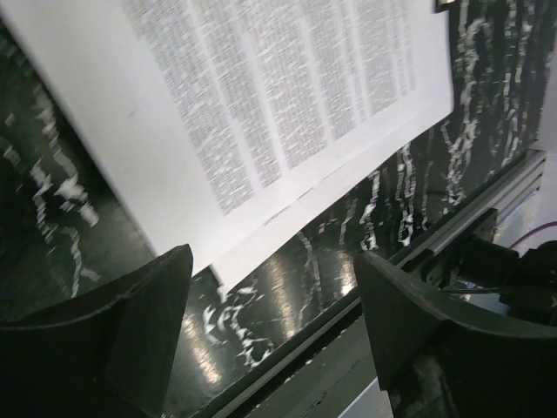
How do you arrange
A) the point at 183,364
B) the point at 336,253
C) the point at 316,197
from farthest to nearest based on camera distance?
the point at 336,253, the point at 316,197, the point at 183,364

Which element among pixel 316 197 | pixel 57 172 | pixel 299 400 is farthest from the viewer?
pixel 299 400

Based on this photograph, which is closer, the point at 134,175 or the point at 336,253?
the point at 134,175

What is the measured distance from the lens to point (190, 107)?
18.8 centimetres

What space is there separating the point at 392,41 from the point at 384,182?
0.123 metres

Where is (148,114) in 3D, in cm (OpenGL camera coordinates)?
(-6.8, 5.1, -17.6)

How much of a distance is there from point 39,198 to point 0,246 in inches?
1.08

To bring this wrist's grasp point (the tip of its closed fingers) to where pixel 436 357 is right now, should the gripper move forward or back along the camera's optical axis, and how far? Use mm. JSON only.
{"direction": "back", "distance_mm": 72}

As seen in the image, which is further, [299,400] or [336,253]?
[299,400]

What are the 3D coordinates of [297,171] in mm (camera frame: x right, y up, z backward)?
(13, 30, -252)

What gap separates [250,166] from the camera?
8.86 inches

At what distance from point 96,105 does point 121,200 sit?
0.049 meters

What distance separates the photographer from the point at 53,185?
16.0 cm

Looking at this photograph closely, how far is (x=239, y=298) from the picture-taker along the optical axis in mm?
255

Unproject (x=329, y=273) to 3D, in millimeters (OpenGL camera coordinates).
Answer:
(46, -56, -315)

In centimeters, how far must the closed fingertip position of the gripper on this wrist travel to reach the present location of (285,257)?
12.4

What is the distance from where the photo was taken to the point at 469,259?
18.04 inches

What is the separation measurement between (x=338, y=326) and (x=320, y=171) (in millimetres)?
174

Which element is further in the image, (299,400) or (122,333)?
(299,400)

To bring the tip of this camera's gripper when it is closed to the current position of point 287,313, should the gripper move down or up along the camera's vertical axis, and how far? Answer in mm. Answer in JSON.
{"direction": "down", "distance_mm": 68}

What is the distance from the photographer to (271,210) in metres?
0.247

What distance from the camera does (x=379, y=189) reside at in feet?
1.073

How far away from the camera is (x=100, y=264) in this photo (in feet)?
0.603

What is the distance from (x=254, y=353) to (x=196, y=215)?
13.9 cm

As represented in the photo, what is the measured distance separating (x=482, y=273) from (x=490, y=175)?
14.8cm

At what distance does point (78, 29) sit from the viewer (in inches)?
5.83

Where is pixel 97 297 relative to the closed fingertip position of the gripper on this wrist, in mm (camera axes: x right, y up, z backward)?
(-45, -3, 62)
